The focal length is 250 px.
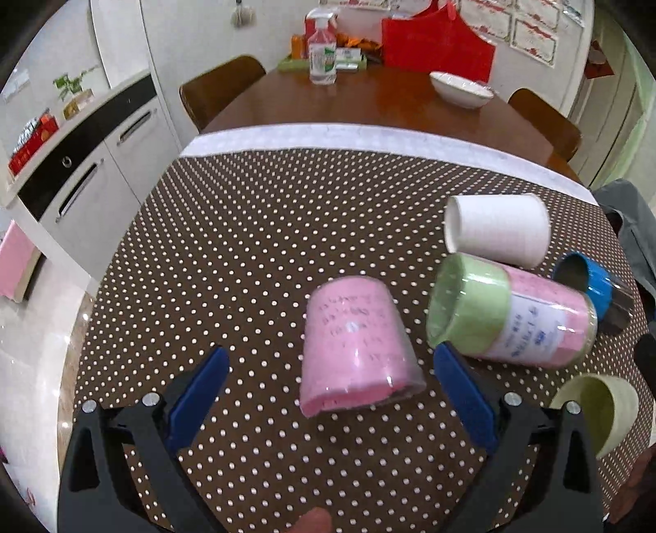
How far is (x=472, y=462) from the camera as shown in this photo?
4.85 inches

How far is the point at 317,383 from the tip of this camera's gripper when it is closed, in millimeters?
27

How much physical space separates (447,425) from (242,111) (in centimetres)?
57.3

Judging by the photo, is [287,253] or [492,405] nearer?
[492,405]

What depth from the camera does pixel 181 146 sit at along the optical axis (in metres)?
1.12

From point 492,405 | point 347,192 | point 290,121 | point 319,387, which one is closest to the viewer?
point 492,405

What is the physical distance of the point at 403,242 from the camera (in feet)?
0.73

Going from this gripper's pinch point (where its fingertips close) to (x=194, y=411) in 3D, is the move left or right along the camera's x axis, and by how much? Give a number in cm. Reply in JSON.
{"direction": "left", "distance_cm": 4.9}

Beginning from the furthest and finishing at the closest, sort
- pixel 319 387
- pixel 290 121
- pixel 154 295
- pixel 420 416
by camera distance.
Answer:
pixel 290 121
pixel 154 295
pixel 420 416
pixel 319 387

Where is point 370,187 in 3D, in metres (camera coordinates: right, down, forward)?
(0.045, -0.096, 0.263)

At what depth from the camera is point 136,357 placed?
0.16 m

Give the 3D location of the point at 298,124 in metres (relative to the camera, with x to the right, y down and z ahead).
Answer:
(-0.051, -0.240, 0.350)

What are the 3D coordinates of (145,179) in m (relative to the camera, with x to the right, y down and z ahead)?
(-0.892, -0.461, 0.917)

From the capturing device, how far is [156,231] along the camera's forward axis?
0.24 meters

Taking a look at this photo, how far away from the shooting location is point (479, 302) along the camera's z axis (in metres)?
0.12

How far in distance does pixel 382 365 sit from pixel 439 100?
61.4 centimetres

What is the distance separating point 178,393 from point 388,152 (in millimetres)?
336

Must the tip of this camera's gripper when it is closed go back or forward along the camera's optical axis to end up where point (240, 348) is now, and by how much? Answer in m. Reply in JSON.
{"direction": "forward", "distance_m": 0.043}

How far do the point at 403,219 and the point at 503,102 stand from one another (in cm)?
80.9

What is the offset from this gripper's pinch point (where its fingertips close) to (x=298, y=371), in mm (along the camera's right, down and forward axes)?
(-22, 33, 35)

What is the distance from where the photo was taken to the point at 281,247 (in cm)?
22.1

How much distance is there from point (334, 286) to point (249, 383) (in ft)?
0.31

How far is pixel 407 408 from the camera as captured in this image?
5.95 inches

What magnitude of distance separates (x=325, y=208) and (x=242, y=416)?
0.654 ft

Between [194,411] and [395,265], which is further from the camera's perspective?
[395,265]

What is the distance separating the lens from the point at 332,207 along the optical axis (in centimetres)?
24.7

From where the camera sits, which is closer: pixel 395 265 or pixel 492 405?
pixel 492 405
